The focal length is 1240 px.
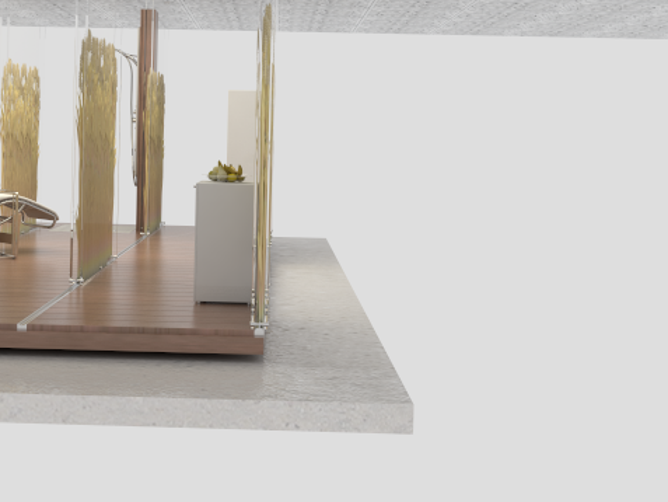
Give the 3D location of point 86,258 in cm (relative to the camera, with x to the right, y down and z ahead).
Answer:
(-168, 6, 837)

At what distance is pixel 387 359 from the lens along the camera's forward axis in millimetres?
6775

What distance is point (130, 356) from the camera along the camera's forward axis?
6.58m

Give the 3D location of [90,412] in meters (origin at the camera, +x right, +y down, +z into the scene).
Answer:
(-1.09, 0.72, 5.57)

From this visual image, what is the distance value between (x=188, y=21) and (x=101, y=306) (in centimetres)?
1188

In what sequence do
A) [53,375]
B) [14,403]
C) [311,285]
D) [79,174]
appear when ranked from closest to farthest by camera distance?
[14,403] < [53,375] < [79,174] < [311,285]

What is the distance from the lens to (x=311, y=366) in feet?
21.3

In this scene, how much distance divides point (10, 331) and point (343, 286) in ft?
13.4

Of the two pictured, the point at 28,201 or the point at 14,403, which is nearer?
the point at 14,403

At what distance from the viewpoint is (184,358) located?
6596mm

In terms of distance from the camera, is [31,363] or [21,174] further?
[21,174]

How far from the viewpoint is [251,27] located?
19251 millimetres

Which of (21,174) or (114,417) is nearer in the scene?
(114,417)

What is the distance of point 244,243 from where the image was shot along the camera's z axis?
7500mm

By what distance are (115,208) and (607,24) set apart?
407 inches

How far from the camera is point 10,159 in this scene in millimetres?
11592

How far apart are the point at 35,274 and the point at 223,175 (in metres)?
2.02

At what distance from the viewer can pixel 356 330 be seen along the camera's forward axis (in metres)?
7.80

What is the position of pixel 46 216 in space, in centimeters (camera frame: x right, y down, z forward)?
(-249, -29, 1064)

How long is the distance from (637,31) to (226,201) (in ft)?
42.6

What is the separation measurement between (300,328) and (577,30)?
1238 cm

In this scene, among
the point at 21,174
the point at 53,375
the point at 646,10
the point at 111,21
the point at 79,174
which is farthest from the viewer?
the point at 646,10

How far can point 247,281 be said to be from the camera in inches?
296
